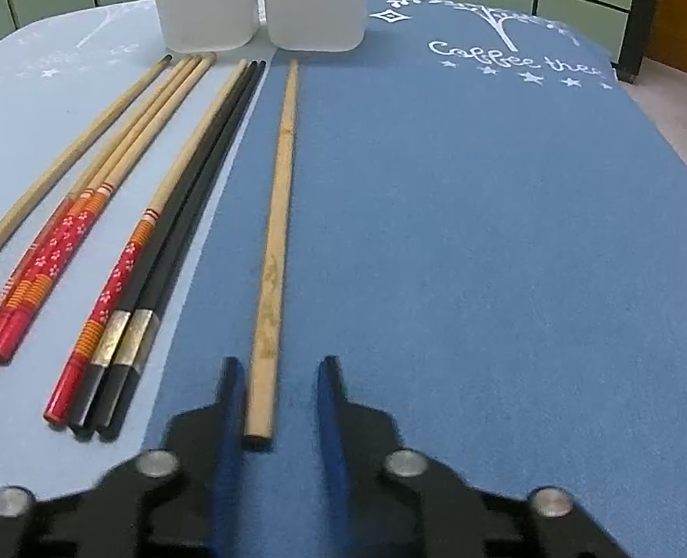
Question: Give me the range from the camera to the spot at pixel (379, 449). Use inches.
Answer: Roughly 3.5 in.

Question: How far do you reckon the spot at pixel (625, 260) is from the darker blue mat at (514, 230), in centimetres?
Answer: Around 4.9 cm.

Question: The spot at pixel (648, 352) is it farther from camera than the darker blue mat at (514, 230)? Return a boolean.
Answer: false

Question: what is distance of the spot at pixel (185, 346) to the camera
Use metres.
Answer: Looks like 0.135 m.

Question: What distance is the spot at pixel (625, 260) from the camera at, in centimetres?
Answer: About 16.6 cm.

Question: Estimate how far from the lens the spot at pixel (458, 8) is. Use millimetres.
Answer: Maybe 371 mm.

